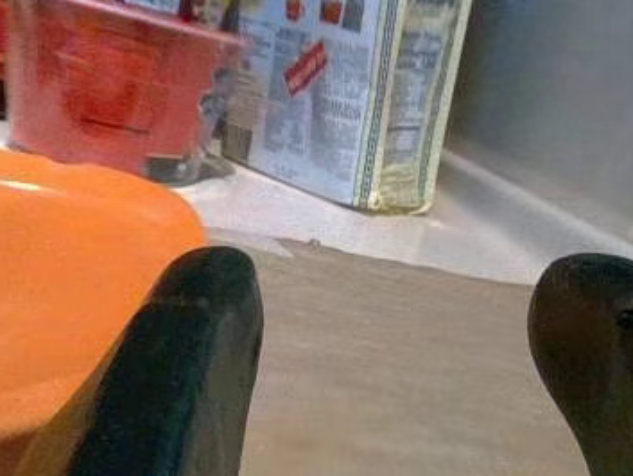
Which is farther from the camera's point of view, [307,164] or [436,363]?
[307,164]

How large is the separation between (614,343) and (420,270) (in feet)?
0.827

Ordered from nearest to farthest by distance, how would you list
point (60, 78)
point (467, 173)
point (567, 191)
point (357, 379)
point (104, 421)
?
point (104, 421) < point (357, 379) < point (60, 78) < point (567, 191) < point (467, 173)

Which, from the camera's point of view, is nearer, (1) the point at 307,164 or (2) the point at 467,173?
(1) the point at 307,164

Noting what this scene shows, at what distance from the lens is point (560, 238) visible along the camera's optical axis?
0.388 m

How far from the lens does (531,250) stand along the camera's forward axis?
0.406m

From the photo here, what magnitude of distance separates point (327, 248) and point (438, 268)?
6.0 centimetres

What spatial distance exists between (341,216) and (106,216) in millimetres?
185

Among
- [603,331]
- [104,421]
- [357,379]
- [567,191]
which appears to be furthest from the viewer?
[567,191]

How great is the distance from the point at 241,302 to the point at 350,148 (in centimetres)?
34.4

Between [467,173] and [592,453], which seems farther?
[467,173]

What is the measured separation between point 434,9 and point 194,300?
1.228 ft

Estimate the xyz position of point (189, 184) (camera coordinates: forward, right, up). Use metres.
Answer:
(0.399, -0.069, 0.030)

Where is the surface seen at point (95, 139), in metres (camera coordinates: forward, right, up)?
(0.353, -0.106, 0.048)

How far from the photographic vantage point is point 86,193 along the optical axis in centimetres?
25.9

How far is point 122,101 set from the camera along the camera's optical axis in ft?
1.143

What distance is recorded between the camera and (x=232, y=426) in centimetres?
8.2

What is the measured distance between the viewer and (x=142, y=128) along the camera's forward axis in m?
0.357

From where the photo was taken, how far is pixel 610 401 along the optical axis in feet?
0.270

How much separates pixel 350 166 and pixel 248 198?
0.217 ft

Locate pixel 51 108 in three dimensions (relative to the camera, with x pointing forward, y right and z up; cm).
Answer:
(35.2, -12.7, 6.2)

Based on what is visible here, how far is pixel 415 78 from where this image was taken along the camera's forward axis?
0.431 m

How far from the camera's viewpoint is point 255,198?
0.404 m
